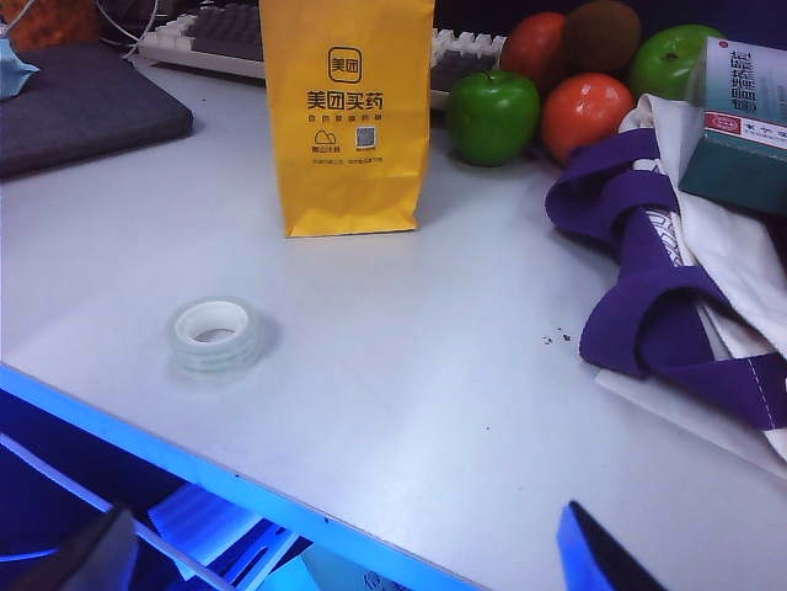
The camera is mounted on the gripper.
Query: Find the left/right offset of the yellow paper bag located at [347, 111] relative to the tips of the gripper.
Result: Left: 1.2 in
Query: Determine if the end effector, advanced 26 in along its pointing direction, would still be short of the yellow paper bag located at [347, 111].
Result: No
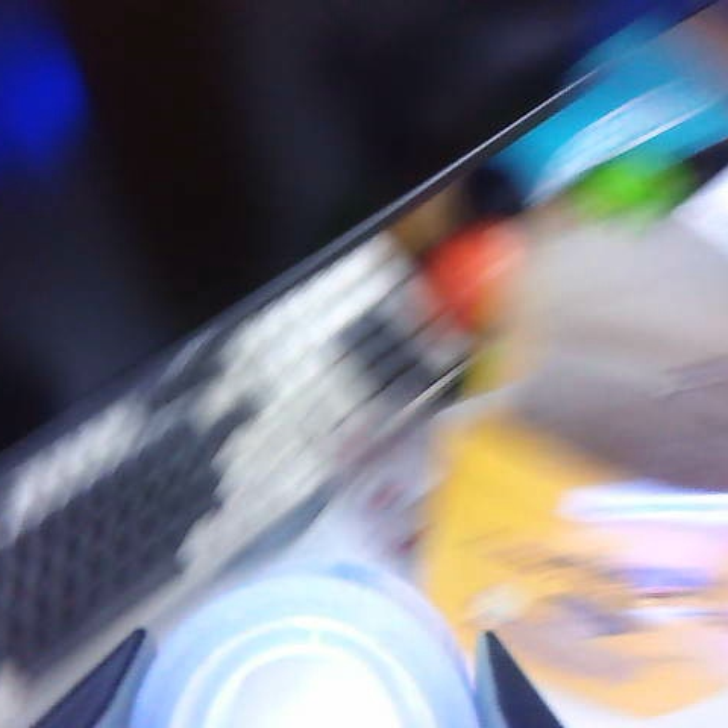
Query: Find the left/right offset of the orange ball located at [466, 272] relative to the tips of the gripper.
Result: Right: 2.6 in
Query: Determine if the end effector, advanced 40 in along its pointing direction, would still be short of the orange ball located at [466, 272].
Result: No
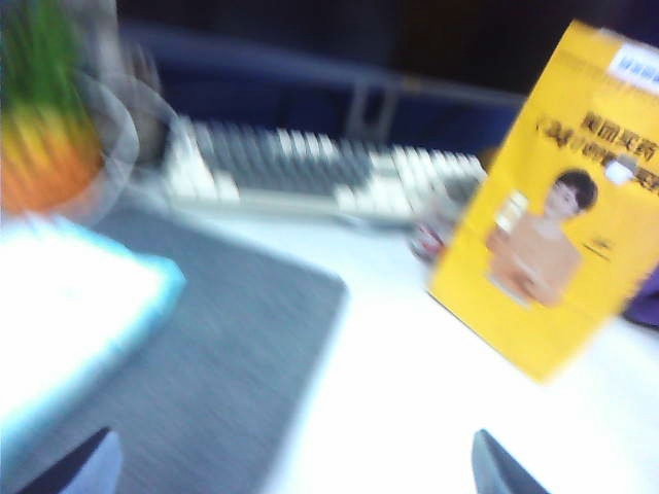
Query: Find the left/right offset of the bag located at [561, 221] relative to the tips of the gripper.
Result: Right: 7.5 in
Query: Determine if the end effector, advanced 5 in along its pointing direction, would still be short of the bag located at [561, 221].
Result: Yes
